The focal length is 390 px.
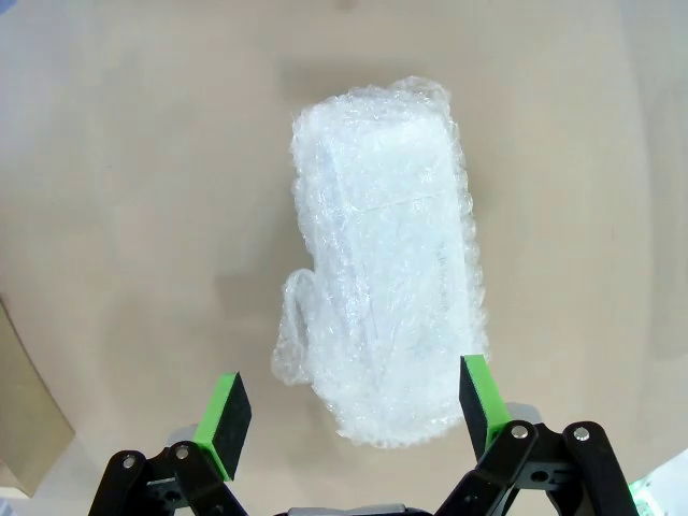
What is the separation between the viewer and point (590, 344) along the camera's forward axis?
252mm

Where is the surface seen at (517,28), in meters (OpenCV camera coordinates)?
(0.103, -0.143, 0.191)

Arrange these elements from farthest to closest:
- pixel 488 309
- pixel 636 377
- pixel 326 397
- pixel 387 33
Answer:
pixel 636 377 > pixel 488 309 > pixel 387 33 > pixel 326 397

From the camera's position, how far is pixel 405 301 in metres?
0.15

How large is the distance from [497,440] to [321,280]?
9.3cm

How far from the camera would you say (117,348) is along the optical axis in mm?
238

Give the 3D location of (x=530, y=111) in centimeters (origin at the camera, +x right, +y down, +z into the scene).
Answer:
(11.0, -9.2, 20.5)

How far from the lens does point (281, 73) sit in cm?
19.6

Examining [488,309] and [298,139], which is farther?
[488,309]

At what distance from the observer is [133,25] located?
18.1cm

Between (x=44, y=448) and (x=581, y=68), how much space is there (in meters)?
0.48

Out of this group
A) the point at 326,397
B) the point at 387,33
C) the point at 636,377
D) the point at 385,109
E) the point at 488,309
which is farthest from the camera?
the point at 636,377

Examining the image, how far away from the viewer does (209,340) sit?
23.8cm

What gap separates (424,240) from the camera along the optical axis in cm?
14.2

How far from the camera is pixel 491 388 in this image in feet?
0.38

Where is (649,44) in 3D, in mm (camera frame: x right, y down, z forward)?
(222, -161, 189)

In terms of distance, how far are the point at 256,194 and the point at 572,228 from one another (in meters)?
0.20

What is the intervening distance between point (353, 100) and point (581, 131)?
166 millimetres

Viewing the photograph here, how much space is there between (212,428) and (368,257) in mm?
79

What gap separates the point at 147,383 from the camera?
0.809 feet

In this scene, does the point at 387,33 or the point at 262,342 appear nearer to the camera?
the point at 387,33

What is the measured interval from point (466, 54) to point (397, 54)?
4.1 cm
